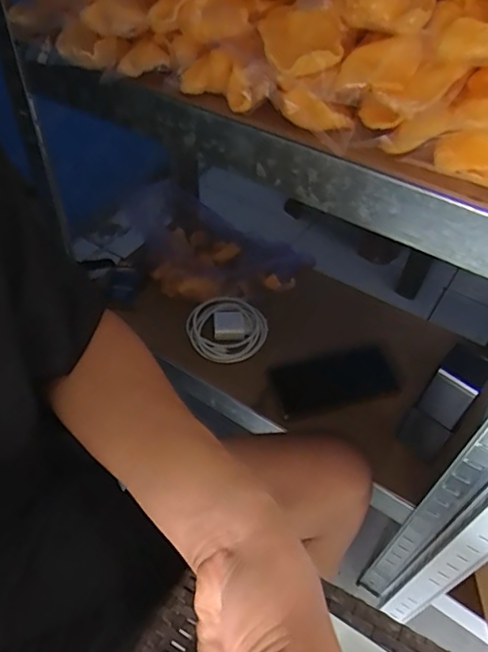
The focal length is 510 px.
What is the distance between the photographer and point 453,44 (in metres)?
0.33

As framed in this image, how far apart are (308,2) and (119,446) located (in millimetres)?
317

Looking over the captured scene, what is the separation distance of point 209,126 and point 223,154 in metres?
0.03

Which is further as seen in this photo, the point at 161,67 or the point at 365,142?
the point at 161,67

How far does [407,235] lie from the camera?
386 mm

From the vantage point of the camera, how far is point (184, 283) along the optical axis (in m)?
0.76

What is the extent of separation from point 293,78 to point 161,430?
0.831 ft

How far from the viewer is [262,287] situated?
79.8 centimetres

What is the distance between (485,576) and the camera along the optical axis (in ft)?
1.81

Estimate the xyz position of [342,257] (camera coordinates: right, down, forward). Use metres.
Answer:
(0.260, -0.182, 1.373)

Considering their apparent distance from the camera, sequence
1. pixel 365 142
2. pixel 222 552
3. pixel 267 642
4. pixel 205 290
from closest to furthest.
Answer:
pixel 267 642 < pixel 222 552 < pixel 365 142 < pixel 205 290

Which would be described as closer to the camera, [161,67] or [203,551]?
[203,551]

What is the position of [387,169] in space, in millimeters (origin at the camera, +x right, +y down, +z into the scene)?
(102, -111, 369)

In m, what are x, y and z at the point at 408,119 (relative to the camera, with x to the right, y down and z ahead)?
(0.108, -0.136, 0.342)

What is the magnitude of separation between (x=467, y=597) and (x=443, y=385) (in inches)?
10.82

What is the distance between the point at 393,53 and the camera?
0.34 meters

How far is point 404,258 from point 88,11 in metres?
0.97

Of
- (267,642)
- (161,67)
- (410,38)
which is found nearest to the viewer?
(267,642)

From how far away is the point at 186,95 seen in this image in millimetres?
415

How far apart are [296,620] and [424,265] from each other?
107.0 cm

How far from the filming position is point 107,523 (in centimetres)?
46.0

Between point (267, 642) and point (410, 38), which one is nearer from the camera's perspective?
point (267, 642)

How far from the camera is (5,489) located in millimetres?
319
